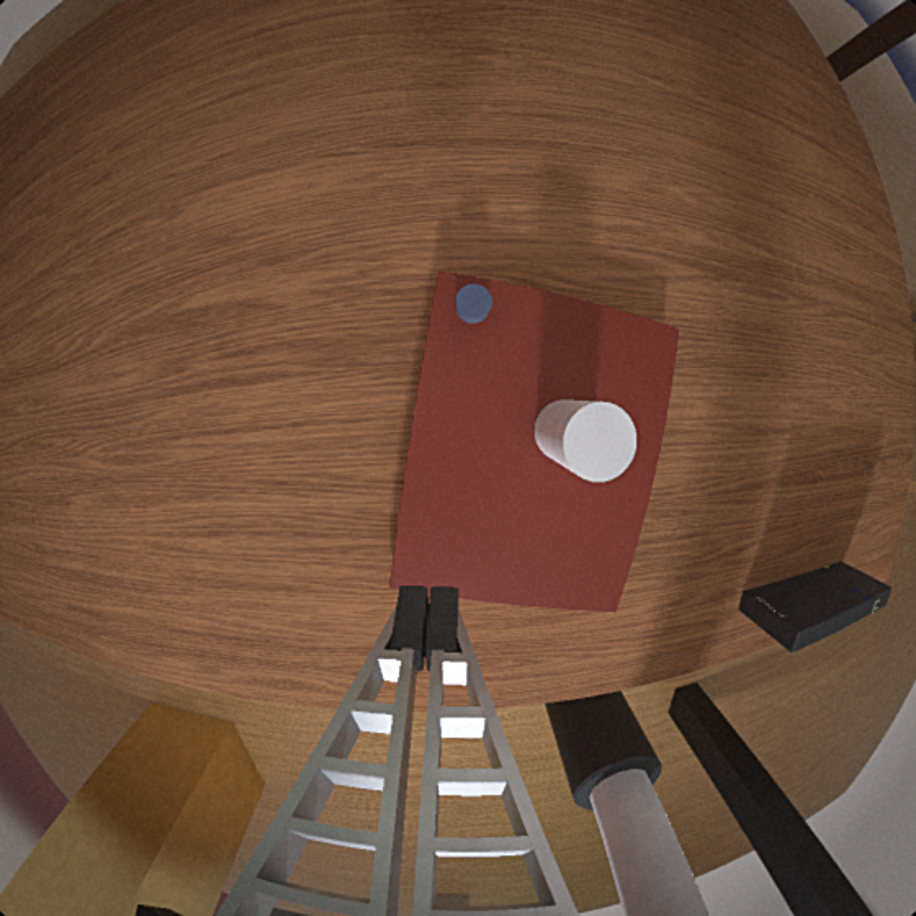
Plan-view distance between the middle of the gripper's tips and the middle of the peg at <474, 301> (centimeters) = 11 cm
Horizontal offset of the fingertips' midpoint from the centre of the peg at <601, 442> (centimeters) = 8 cm
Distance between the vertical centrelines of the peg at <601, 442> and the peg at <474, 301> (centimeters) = 8 cm
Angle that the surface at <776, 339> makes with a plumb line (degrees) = 90 deg
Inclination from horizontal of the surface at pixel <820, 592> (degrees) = 90 deg
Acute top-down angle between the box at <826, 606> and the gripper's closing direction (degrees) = 3 deg
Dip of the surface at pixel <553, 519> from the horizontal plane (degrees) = 0 deg
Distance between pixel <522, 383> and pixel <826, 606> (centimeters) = 29 cm
